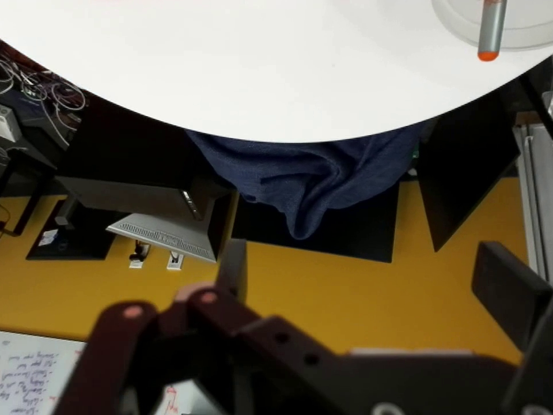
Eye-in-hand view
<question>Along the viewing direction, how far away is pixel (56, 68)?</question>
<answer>Close to 460 millimetres.</answer>
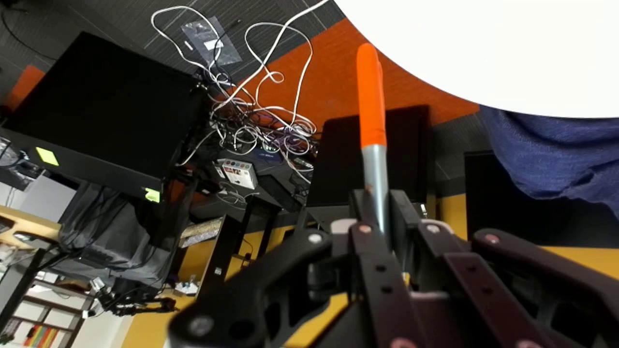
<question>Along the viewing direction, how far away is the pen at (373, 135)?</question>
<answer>Close to 168 millimetres.</answer>
